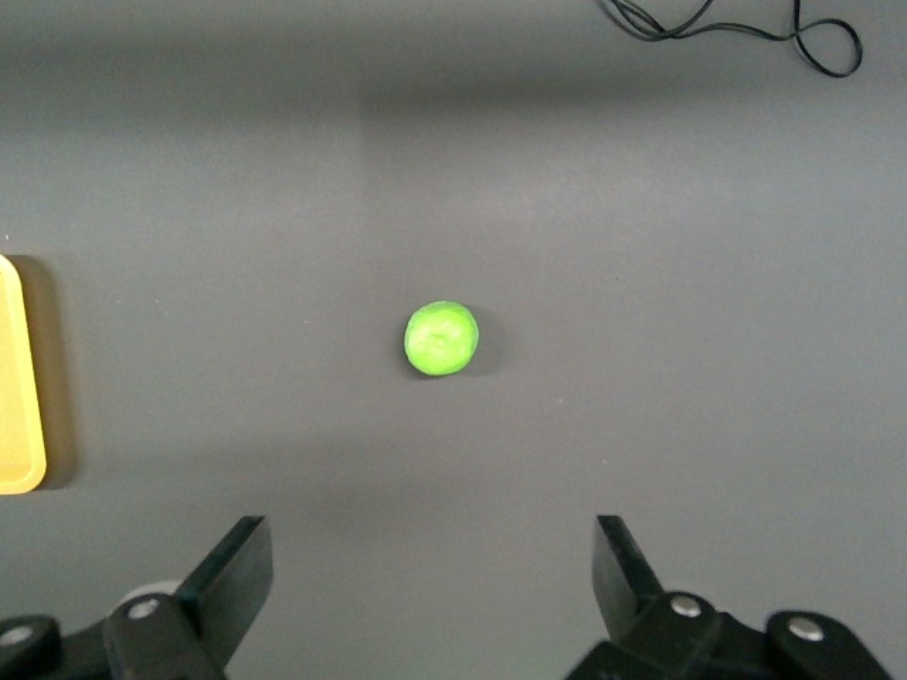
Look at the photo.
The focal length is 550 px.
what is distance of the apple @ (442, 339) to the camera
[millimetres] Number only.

520

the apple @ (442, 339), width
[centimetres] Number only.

7.4

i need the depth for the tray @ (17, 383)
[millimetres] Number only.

602

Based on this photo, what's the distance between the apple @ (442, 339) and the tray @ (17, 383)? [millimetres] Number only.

483

